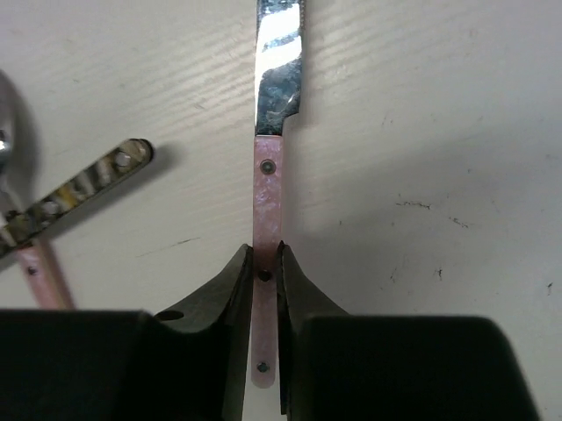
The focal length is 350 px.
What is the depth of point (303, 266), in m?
0.17
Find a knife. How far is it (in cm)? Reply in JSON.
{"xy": [279, 17], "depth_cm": 13.8}
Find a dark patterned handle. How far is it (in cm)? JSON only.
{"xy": [133, 153], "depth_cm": 14.5}
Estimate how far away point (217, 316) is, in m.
0.07
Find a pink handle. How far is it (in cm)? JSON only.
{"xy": [36, 259], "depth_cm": 17.8}
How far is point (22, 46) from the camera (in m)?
0.16
